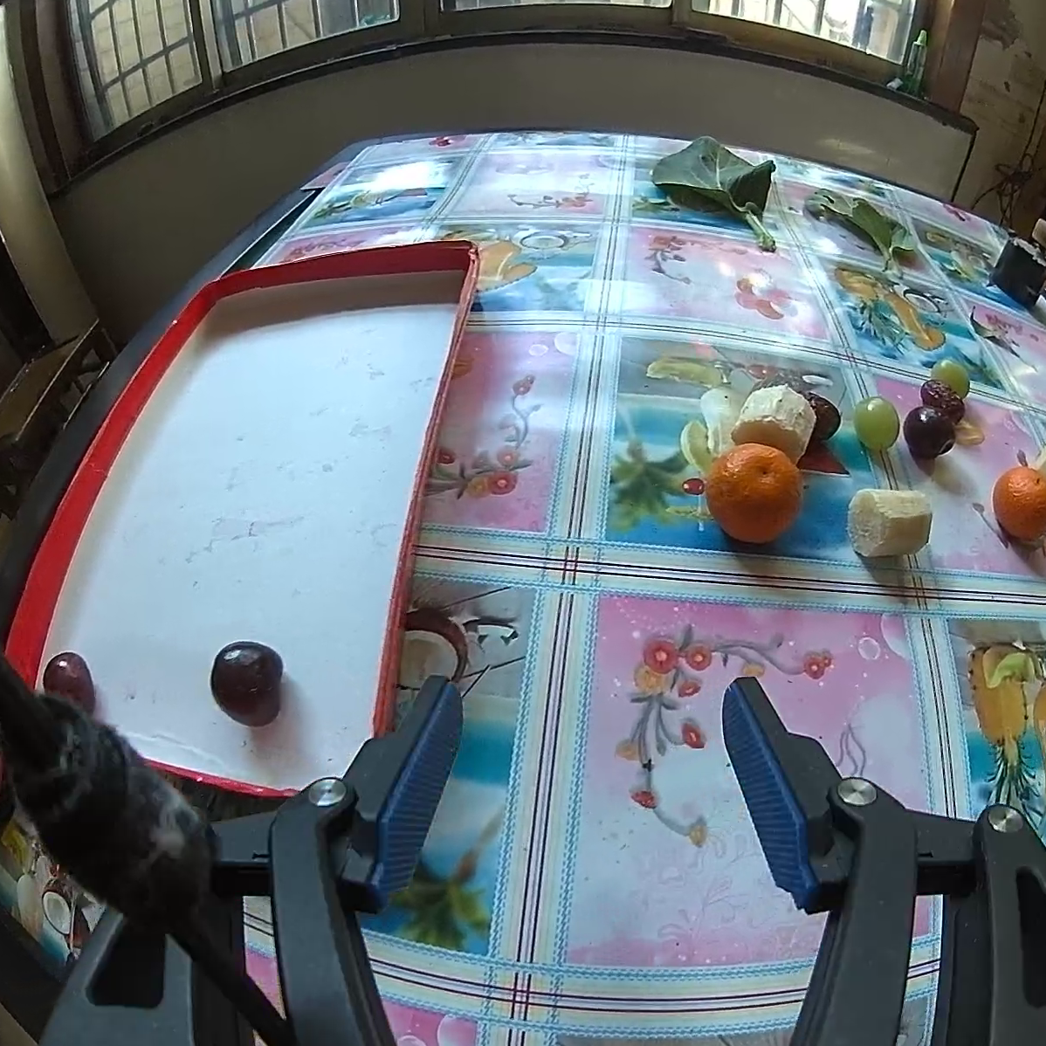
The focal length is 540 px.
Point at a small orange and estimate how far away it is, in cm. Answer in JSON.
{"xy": [751, 482], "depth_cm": 18.3}
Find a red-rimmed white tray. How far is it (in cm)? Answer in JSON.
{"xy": [241, 498], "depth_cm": 20.5}
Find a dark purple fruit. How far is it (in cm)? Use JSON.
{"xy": [246, 675], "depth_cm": 14.2}
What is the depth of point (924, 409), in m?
0.23
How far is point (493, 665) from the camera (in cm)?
17.4
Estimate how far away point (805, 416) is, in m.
0.21
